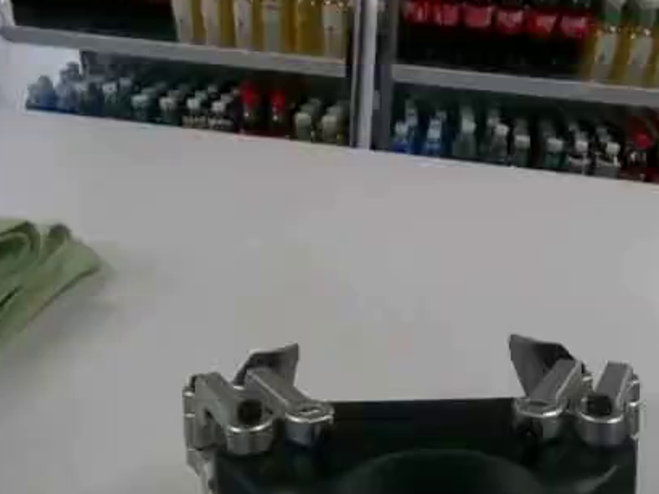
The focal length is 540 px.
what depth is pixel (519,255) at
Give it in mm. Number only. 436
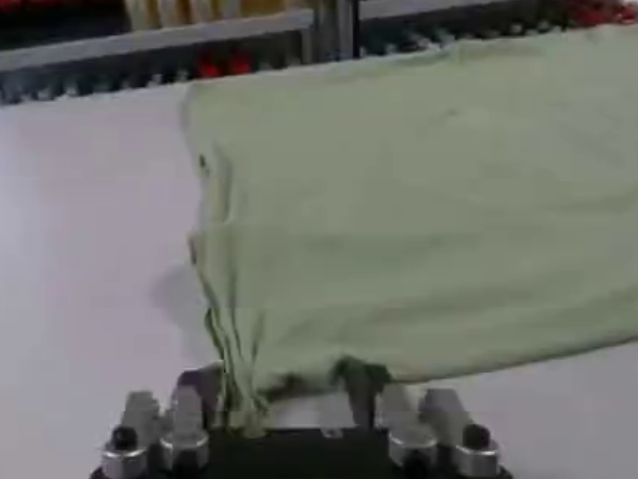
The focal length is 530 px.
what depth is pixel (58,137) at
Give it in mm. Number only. 492
